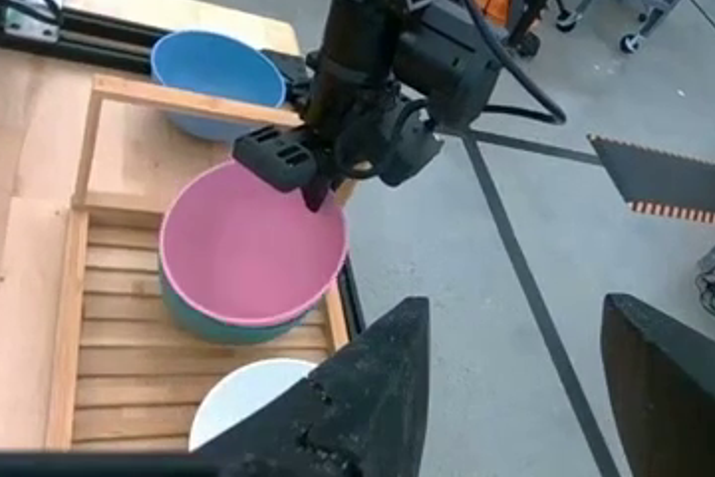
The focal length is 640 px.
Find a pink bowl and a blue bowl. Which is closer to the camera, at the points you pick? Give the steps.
Pink bowl: at (253, 253), depth ≈ 59.4 cm
Blue bowl: at (207, 64), depth ≈ 77.4 cm
Compare the depths: 59.4 < 77.4
Answer: pink bowl
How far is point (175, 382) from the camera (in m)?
0.54
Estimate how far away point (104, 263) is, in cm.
58.6
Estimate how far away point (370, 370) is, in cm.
7.5
